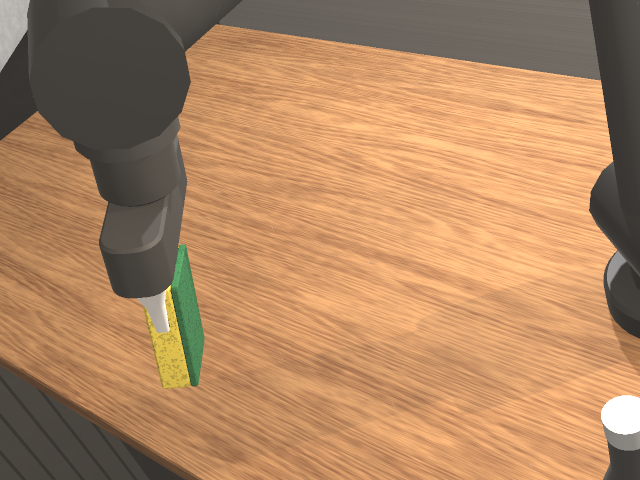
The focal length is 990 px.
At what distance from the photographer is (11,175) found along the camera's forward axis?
1589 millimetres

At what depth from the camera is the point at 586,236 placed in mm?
1073

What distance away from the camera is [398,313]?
1.079m

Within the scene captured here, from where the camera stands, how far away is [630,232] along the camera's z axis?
0.880 m

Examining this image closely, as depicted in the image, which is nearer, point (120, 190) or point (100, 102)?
point (100, 102)

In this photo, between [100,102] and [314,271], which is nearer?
[100,102]

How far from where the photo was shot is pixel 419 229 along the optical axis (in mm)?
1170

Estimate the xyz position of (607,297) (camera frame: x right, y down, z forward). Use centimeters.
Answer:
(27.9, 5.6, 96.3)

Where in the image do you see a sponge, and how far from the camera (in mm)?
(182, 332), 801 mm

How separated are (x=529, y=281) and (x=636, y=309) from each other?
0.143 m

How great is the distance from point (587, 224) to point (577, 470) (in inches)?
12.49

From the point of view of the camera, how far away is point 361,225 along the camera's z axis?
1211mm

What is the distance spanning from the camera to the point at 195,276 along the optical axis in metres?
1.242

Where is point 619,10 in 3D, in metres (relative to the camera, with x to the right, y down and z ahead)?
(0.223, -0.171, 0.738)

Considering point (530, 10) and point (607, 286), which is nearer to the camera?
point (607, 286)

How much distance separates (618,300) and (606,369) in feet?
0.220

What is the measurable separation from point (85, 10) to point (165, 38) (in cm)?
5.2

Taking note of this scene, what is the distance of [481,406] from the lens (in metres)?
0.950
